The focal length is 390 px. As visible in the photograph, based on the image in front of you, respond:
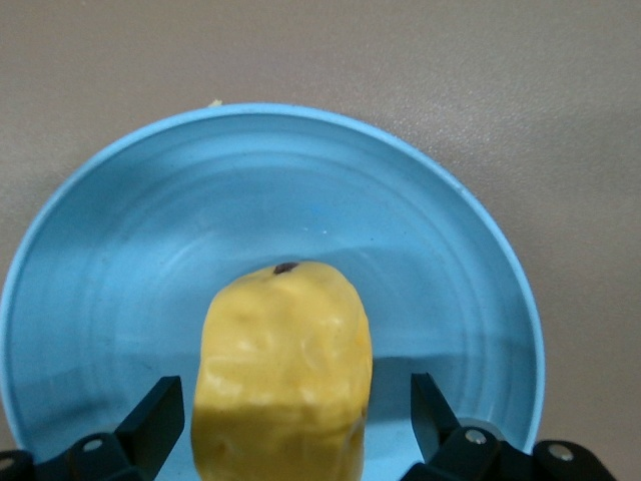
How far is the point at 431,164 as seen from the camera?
12.3cm

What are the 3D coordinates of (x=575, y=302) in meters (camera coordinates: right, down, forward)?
(0.101, 0.024, 0.154)

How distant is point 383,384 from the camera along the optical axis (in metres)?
0.16

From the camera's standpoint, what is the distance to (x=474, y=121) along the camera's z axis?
0.471 ft

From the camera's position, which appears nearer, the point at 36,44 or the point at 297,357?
the point at 297,357

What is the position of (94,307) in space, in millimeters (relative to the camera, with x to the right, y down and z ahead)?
(-93, 26, 156)

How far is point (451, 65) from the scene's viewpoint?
5.53 inches

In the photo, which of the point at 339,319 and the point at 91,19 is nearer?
the point at 339,319

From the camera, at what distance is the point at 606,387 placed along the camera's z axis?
0.16 meters

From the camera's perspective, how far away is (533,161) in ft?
0.48

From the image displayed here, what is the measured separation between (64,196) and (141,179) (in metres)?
0.03

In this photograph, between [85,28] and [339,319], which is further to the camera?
[85,28]

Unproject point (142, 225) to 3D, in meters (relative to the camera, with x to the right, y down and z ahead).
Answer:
(-0.070, -0.006, 0.150)

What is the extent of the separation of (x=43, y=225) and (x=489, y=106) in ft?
0.54

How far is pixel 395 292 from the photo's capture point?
153 mm

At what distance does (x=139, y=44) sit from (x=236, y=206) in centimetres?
7.0

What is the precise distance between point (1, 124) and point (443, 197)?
0.562 feet

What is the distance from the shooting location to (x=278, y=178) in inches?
5.69

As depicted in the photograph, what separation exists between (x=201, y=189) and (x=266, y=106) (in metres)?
0.04

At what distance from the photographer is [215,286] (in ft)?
0.51

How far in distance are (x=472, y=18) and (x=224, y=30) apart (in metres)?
0.09
